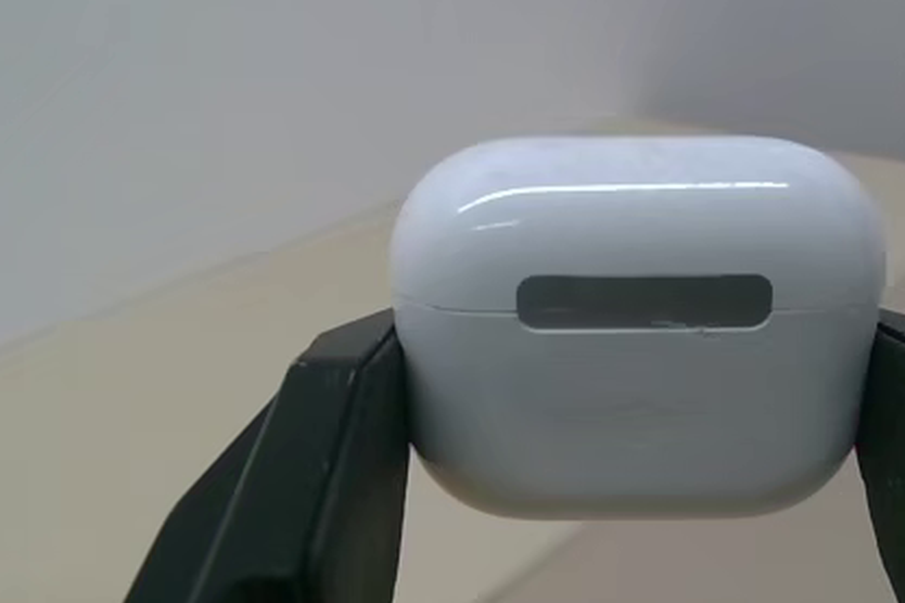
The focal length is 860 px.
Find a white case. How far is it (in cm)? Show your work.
Position in the image: (636, 317)
Opposite edges: (398, 326), (873, 326)
Size in pixels = 873 - 398 = 475 px
True size ≈ 4.8 cm
Depth = focal length · true size / size in pixels = 860 · 4.8 / 475 = 8.7 cm
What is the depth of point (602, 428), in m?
0.087
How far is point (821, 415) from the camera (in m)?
0.086
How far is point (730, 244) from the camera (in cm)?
8.1
